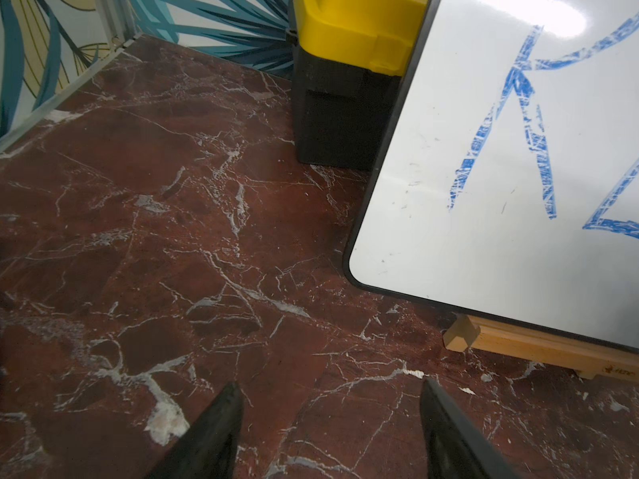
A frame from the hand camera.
[request] I'd like to know the distance between the point at (x=117, y=318) and the table at pixel (x=155, y=208). [centimetres] Roughly is fine. Say it as you would aloud.
[reply] Ten centimetres.
[request] Work out how far the table at pixel (x=155, y=208) is from the camera's viewpoint. [centimetres] Roughly is fine. Say it as you would aloud.
[reply] Twenty-seven centimetres.
[request] Which is nearer in depth, the point at (x=435, y=223) or the point at (x=55, y=189)?
[reply] The point at (x=435, y=223).
[request] Tell me the distance from the viewpoint to the point at (x=117, y=318). [centimetres] Roughly is fine. Say it as you would aloud.
[reply] Twenty-two centimetres.
